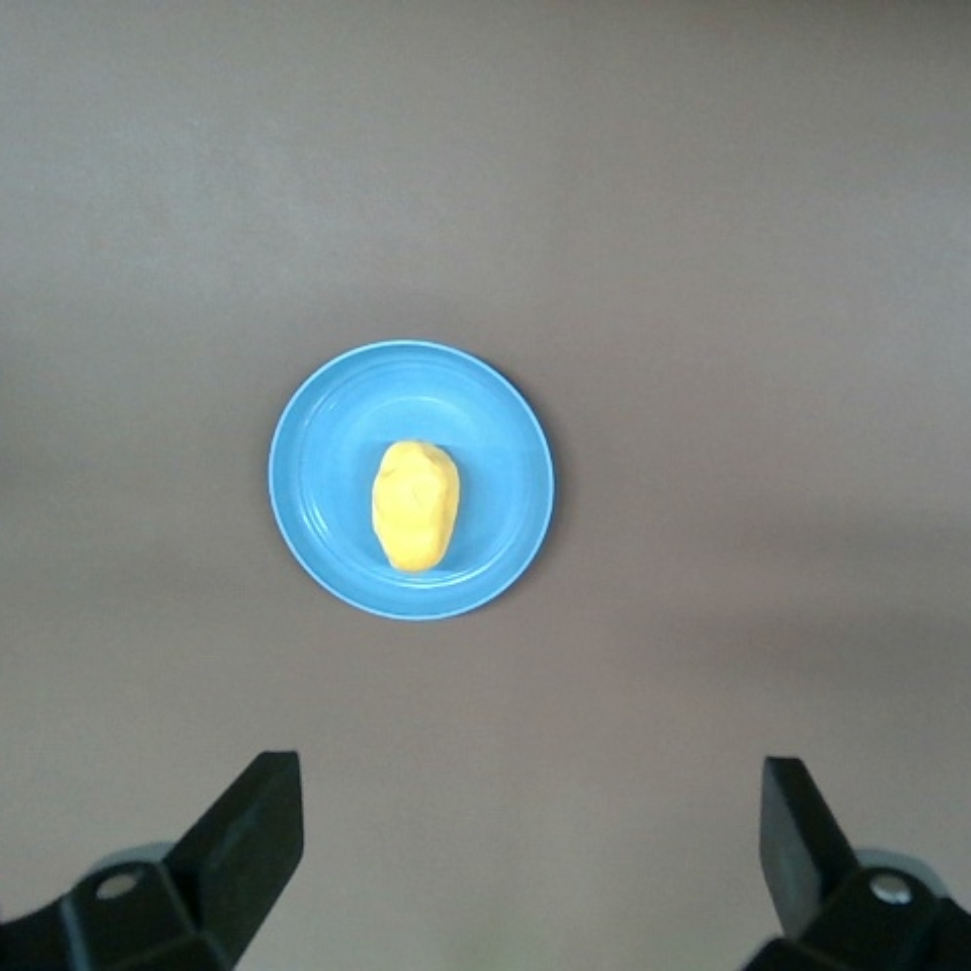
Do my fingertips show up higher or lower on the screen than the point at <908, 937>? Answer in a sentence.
The fingertips are higher in the camera image.

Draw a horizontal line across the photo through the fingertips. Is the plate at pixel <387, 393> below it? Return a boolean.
False.

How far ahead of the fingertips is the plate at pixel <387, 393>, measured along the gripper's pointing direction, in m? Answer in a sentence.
Looking down the gripper's axis, the fingertips are behind the plate at pixel <387, 393> by 0.400 m.

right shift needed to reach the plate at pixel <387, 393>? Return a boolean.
false

